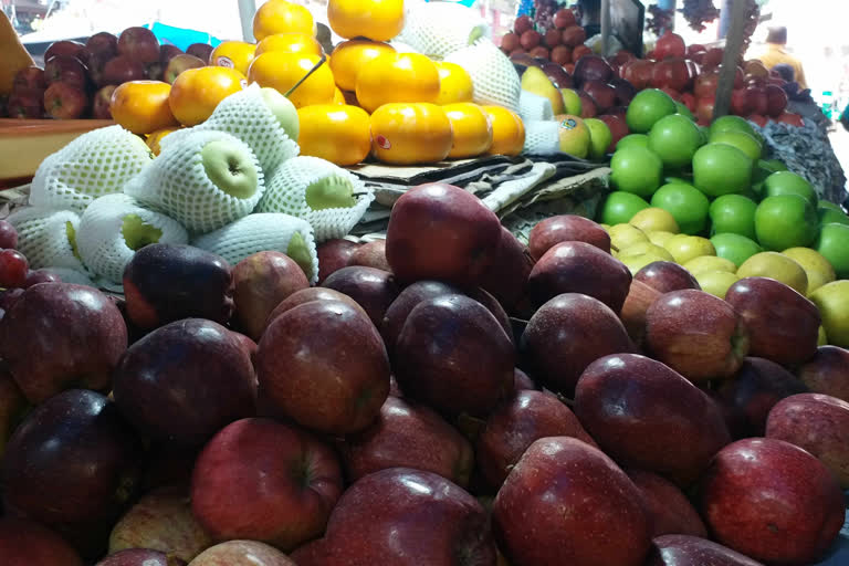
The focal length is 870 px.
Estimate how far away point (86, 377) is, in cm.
50.8
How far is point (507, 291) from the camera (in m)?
0.627
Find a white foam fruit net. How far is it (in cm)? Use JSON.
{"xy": [194, 184], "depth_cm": 67.7}
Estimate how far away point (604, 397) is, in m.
0.493
